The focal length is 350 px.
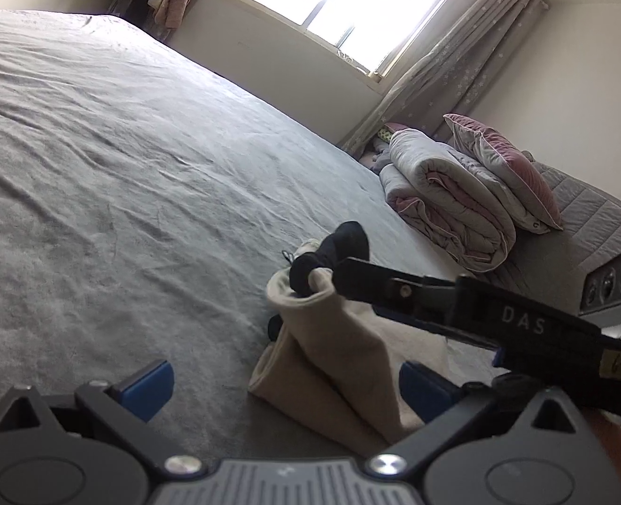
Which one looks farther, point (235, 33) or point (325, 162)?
point (235, 33)

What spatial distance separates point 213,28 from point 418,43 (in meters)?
1.481

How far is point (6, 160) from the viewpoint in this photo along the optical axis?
0.675 feet

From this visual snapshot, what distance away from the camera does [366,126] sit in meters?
2.357

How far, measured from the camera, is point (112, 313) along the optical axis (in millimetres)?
182

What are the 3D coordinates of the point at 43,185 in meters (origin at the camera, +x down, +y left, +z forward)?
(-0.059, 0.212, 0.219)

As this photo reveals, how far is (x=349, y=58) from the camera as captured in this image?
233.6 cm

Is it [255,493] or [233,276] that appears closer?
[255,493]

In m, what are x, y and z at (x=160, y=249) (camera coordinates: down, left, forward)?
(-0.004, 0.118, 0.261)

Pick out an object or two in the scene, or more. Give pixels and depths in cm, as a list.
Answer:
- grey bed [78,183]: 25.3 cm
- pink cushion [506,169]: 104.9 cm
- beige garment [328,362]: 20.7 cm

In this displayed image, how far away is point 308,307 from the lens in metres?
0.203

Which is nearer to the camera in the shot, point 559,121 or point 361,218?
point 361,218

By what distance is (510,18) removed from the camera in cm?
194.1

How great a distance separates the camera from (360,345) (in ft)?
0.665

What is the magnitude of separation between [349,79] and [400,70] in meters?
0.395

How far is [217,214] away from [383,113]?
222.2cm

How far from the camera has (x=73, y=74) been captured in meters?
0.433

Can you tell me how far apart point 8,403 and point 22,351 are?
8.9 cm
